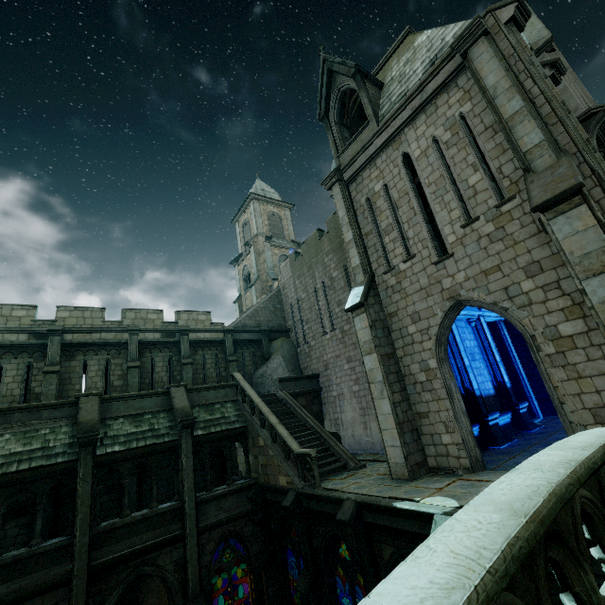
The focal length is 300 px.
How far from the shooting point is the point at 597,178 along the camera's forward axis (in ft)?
22.6

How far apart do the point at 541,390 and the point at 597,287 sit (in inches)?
540

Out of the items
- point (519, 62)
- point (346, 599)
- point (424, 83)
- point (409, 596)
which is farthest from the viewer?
point (346, 599)

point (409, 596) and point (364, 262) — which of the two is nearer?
point (409, 596)

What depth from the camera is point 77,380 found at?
50.8ft

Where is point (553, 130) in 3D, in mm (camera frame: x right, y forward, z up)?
(6323, 7621, 4323)

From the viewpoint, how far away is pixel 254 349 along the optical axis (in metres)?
21.8

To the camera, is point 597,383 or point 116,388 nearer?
point 597,383

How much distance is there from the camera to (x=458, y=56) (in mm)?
9875

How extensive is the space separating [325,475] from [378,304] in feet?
23.6

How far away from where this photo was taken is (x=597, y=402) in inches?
272

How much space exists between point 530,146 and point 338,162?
8.18 metres

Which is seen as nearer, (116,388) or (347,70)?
(347,70)

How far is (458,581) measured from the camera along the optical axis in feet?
3.83

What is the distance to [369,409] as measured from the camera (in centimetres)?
1600

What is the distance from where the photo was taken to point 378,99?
13797 mm

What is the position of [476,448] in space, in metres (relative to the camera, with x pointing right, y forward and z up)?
(5.29, 9.18, -4.43)

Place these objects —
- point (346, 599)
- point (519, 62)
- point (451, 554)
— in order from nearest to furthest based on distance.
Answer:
1. point (451, 554)
2. point (519, 62)
3. point (346, 599)

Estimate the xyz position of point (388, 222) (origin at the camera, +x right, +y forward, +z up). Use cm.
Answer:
(341, 1207, 319)

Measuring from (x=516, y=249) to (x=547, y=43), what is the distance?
1202cm

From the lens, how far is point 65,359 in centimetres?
1552

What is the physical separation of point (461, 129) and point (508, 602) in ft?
38.5

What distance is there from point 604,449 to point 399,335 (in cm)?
915
